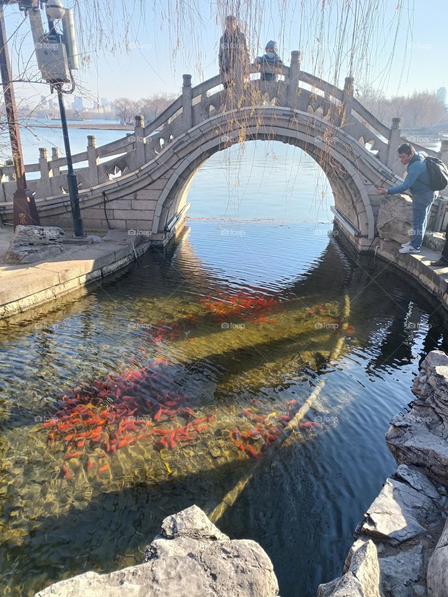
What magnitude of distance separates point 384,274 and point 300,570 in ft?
33.2

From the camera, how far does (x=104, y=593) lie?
1943 millimetres

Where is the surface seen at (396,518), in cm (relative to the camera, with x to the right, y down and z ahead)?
(141, 180, 308)

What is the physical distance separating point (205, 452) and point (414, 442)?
2.43m

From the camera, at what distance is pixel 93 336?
757cm

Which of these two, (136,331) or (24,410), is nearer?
(24,410)

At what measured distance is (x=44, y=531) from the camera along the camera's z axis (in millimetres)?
3697

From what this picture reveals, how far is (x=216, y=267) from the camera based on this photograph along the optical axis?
39.6 ft

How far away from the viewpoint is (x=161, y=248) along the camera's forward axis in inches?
554

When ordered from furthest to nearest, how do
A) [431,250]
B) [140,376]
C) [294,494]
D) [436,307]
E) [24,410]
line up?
[431,250] > [436,307] > [140,376] > [24,410] > [294,494]

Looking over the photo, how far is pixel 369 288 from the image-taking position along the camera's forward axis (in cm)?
1098

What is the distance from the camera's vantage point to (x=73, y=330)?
7.74 meters

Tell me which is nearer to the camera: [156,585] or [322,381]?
[156,585]

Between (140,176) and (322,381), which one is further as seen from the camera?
(140,176)

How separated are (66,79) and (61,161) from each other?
6244 mm

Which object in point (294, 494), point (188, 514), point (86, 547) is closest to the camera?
point (188, 514)

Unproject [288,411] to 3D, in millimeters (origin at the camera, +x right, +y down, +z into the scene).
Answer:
(957, 1675, 5578)

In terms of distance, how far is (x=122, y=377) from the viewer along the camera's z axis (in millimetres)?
6266

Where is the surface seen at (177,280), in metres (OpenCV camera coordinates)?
(-1.37, -0.54, 11.10)

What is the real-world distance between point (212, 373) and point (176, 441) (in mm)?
1767

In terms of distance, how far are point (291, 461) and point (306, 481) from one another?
0.31m

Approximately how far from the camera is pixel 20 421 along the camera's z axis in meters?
5.12

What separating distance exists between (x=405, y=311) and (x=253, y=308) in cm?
381
